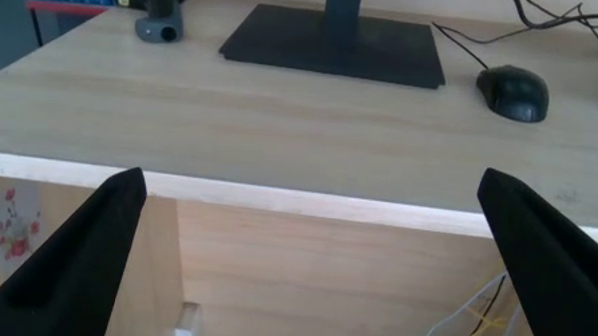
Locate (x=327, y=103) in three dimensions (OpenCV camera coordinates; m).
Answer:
(0.024, -0.054, 0.381)

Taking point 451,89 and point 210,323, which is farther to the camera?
point 210,323

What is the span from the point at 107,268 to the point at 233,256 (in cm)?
86.8

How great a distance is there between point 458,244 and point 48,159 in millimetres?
786

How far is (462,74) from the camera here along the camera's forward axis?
1.564 ft

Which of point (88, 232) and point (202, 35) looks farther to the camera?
point (202, 35)

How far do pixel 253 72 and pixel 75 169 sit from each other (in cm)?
19.9

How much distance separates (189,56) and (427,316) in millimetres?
823

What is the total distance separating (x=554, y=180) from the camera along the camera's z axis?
0.32 metres

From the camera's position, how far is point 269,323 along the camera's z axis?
1061 mm

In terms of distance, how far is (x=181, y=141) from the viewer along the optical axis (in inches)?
12.09

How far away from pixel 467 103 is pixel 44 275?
1.306ft

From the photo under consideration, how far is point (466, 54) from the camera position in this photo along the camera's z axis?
0.53 m

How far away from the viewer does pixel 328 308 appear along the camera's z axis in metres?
1.01

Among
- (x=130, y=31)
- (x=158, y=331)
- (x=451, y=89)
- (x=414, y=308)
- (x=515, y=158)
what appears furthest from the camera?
(x=414, y=308)

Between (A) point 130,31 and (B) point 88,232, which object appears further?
(A) point 130,31

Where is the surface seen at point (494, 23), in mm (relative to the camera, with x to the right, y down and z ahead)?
(292, -215, 679)

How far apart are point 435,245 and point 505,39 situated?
0.43 meters

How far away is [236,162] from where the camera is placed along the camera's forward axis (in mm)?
291

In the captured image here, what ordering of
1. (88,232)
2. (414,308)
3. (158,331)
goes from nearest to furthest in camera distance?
(88,232), (158,331), (414,308)

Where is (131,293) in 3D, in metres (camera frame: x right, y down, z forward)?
(-0.278, 0.210, 0.701)

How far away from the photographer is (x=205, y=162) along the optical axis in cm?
28.7

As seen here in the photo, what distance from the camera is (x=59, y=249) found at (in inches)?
3.52
